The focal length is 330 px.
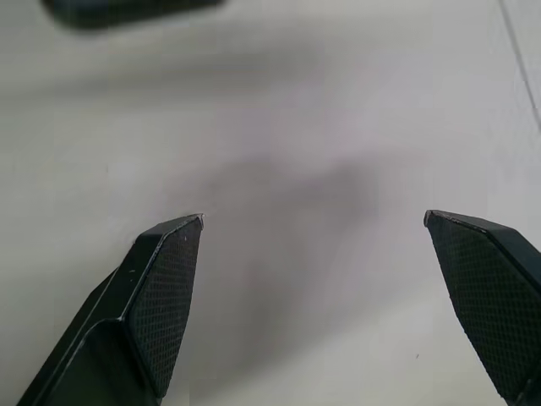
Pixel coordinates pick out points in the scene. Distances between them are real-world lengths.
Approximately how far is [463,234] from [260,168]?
0.240 ft

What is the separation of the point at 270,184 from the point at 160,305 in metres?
0.071

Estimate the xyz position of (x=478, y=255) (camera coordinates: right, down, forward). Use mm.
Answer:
(49, 12, 76)

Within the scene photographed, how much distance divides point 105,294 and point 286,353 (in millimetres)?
80

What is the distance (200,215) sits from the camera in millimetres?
106

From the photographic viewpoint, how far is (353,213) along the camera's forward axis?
14.3cm

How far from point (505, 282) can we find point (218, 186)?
0.089 m

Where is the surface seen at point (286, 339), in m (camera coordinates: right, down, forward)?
(0.008, 0.051, 0.123)

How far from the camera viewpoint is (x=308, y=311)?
12.9 cm

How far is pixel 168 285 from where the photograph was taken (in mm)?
75

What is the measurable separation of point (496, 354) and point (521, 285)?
0.055 ft

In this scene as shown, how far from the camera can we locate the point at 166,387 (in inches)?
2.91

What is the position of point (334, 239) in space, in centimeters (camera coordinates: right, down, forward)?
(2.8, 1.5, 13.8)

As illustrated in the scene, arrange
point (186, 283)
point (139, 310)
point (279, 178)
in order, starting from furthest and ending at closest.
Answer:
1. point (279, 178)
2. point (186, 283)
3. point (139, 310)

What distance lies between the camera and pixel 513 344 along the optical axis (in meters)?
0.065

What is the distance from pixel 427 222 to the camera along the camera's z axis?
10.2 centimetres

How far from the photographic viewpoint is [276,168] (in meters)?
0.133

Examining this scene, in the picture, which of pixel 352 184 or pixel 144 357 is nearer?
pixel 144 357

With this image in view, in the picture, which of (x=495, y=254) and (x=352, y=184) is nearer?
(x=495, y=254)

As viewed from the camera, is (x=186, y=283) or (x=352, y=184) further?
(x=352, y=184)

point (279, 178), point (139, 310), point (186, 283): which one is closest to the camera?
point (139, 310)

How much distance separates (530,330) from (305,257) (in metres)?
0.079

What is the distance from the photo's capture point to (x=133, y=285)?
6.2 cm
